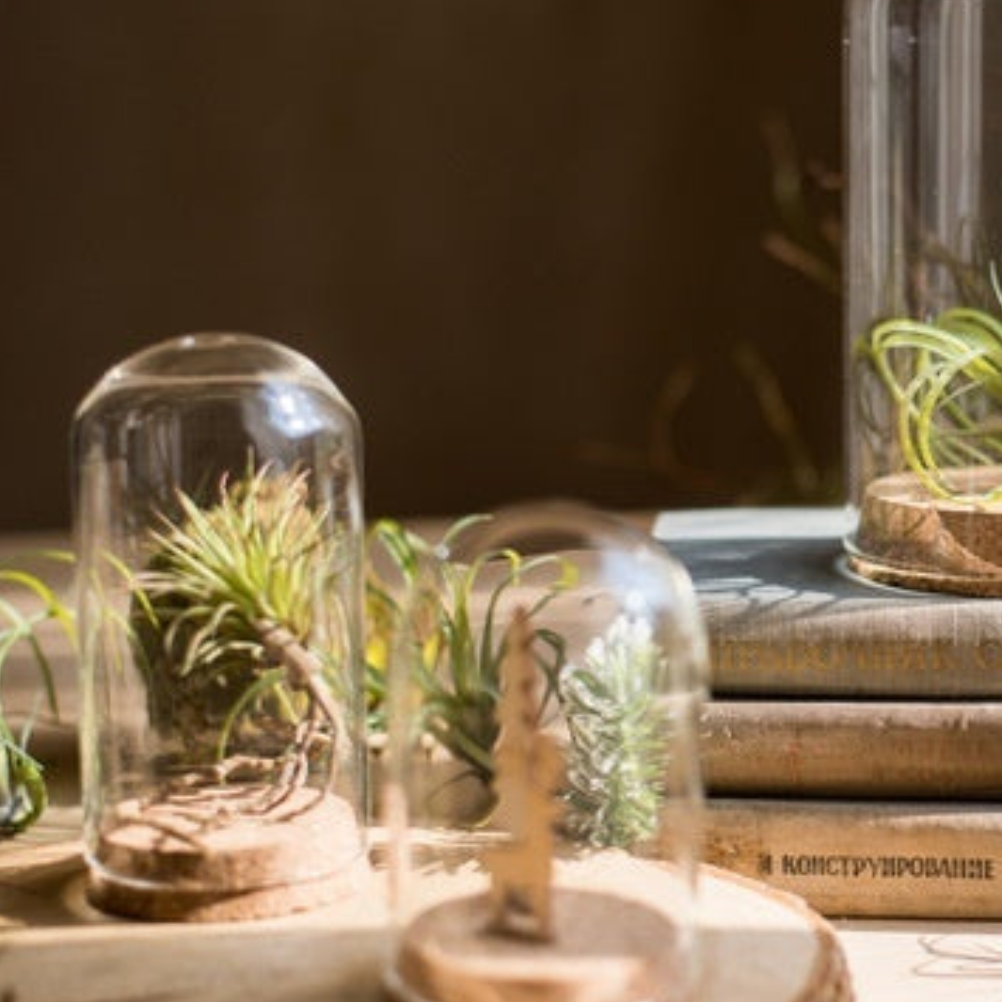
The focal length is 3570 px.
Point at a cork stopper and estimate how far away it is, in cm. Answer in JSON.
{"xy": [227, 856], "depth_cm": 89.7}
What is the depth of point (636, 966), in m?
0.837
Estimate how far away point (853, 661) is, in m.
0.963
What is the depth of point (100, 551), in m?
0.955
